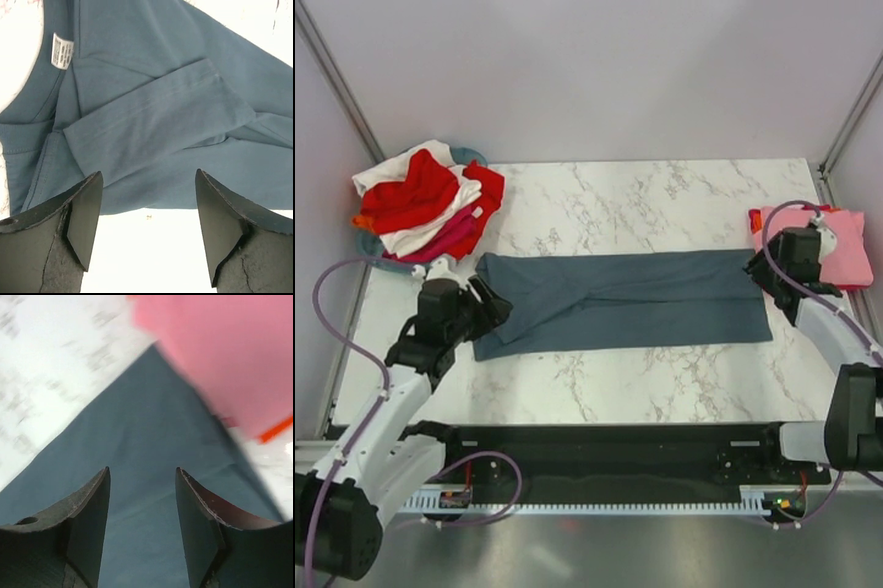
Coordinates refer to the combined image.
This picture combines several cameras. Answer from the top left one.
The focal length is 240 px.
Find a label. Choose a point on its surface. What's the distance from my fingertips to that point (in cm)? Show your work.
Where the fingertips would meet: at (147, 177), depth ~ 14.9 cm
Label: at (61, 50), depth ~ 21.6 cm
Ahead = object depth - fingertip depth = 21.6 - 14.9 = 6.7 cm
Right of the fingertips ~ -7.9 cm
Down from the fingertips ~ -10.6 cm
Straight-line distance = sqrt(ahead**2 + right**2 + down**2) = sqrt(6.7**2 + (-7.9)**2 + (-10.6)**2) = 14.8 cm
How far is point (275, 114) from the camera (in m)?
0.384
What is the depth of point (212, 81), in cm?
30.1
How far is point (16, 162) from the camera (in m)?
0.198
